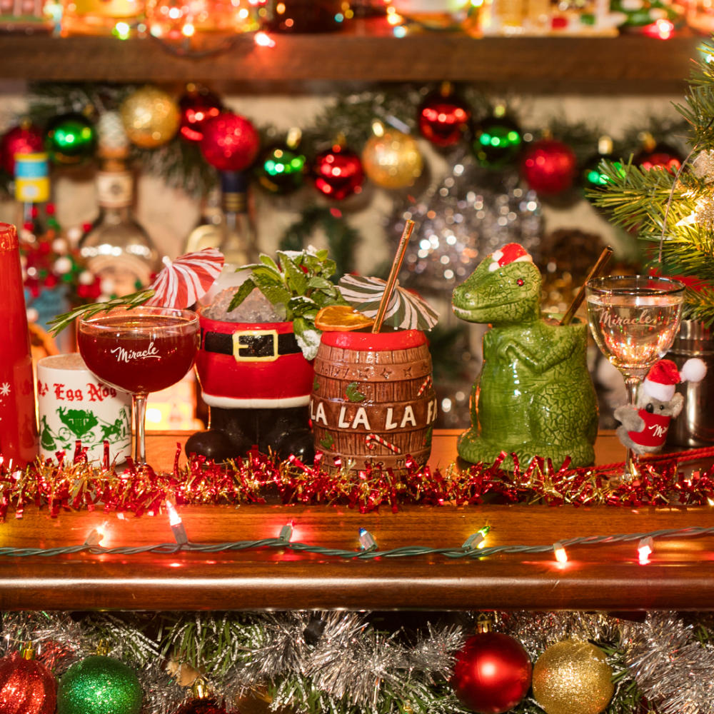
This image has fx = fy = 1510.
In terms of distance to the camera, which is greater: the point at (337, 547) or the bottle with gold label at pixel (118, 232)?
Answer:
The bottle with gold label at pixel (118, 232), I'd say.
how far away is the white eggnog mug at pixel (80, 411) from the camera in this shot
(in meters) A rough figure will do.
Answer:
Depth: 1.21 meters.
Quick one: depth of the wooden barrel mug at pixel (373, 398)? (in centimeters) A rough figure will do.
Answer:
It's 118 centimeters away.
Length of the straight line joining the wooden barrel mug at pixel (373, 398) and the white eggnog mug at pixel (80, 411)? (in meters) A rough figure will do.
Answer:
Estimated: 0.24 meters.
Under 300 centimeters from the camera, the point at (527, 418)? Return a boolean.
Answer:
True
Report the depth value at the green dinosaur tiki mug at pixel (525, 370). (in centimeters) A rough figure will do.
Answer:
About 123 centimeters.
